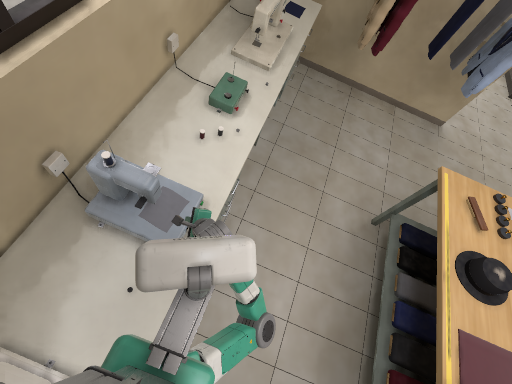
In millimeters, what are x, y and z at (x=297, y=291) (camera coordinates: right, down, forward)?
(317, 760, 2042)

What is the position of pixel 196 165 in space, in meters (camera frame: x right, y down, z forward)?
(-0.319, -0.142, 1.432)

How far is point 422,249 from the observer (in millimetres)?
2064

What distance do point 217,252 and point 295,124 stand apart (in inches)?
102.63

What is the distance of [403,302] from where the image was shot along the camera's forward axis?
1838 mm

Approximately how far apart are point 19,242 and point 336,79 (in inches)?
133.41

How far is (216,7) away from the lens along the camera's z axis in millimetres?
2039

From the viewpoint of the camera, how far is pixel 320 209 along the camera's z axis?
2420 mm

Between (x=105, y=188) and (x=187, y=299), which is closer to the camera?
(x=187, y=299)

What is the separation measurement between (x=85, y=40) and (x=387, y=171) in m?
2.734

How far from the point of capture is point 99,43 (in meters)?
1.094

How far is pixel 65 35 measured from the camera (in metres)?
0.934

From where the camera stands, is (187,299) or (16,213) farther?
(16,213)

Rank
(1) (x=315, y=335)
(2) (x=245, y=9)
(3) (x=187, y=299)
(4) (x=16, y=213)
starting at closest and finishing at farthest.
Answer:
(3) (x=187, y=299), (4) (x=16, y=213), (1) (x=315, y=335), (2) (x=245, y=9)

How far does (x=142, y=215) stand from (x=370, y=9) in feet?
9.497

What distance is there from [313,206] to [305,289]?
730 mm

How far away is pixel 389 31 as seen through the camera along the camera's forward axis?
2187 millimetres

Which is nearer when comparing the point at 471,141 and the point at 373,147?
the point at 373,147

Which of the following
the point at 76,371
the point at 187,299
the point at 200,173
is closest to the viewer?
the point at 187,299

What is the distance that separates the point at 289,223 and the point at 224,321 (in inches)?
36.13

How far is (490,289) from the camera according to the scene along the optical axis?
1337mm

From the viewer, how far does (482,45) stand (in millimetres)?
2552

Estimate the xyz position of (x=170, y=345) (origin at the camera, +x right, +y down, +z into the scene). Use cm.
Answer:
(-14.2, 25.4, 44.3)
